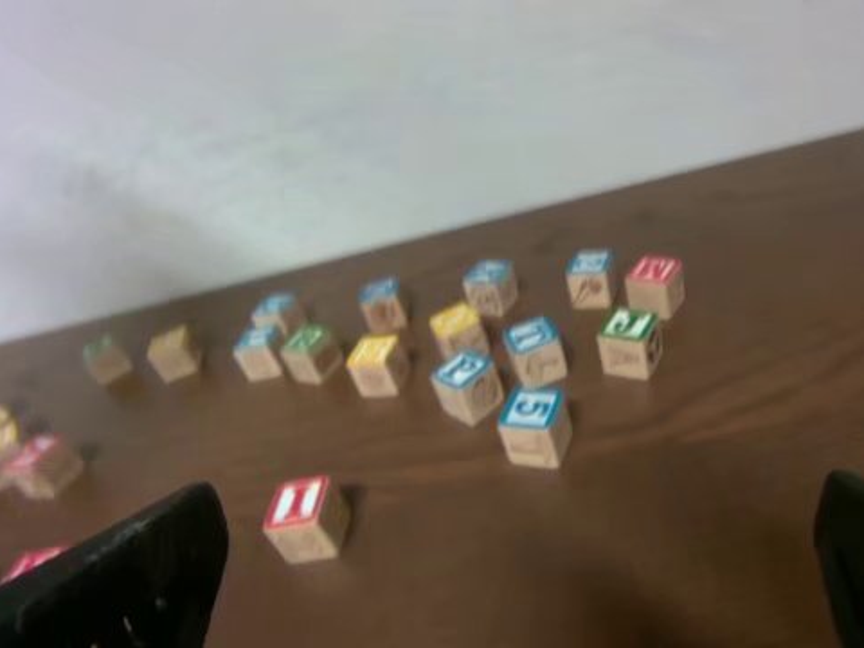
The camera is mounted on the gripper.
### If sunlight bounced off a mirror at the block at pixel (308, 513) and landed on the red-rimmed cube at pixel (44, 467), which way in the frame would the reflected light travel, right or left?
left

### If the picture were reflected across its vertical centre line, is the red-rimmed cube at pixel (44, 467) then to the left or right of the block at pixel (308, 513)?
right

